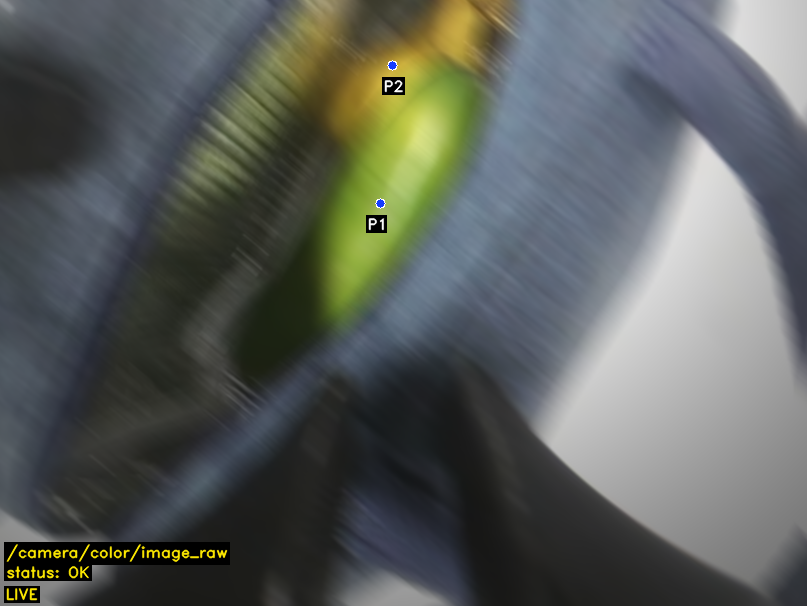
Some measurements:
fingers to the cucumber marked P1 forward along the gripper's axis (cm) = 12
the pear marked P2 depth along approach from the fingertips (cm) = 15
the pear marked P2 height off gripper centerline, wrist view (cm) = 5 up
